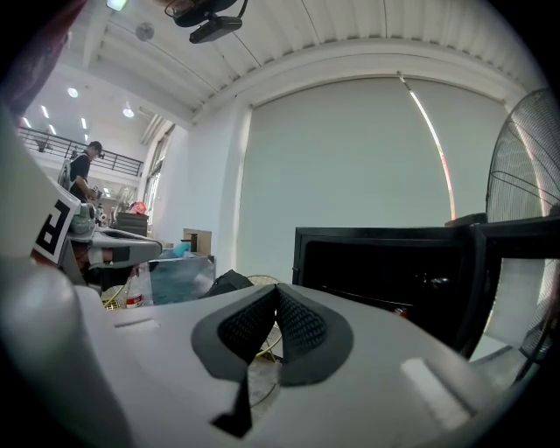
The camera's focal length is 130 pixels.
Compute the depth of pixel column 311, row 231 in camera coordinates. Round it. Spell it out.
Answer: One foot
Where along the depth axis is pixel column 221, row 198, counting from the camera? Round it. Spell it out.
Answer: Four feet
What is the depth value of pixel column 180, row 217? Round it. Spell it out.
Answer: Five feet
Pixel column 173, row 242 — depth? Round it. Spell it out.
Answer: Five feet
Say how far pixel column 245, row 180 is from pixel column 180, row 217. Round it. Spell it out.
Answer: Three feet
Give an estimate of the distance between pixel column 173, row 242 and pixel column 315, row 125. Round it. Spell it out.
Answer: Seven feet
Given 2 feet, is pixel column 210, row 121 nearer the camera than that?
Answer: No
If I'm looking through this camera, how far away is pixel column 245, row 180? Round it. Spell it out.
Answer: Four feet
